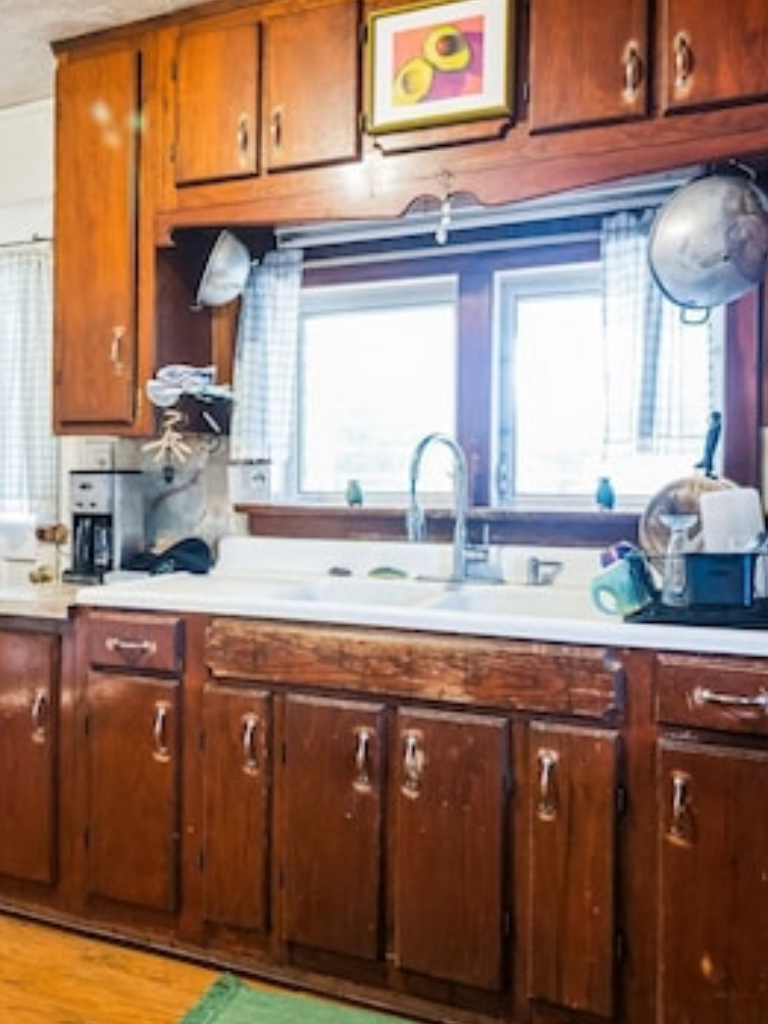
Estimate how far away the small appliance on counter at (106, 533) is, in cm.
271.3
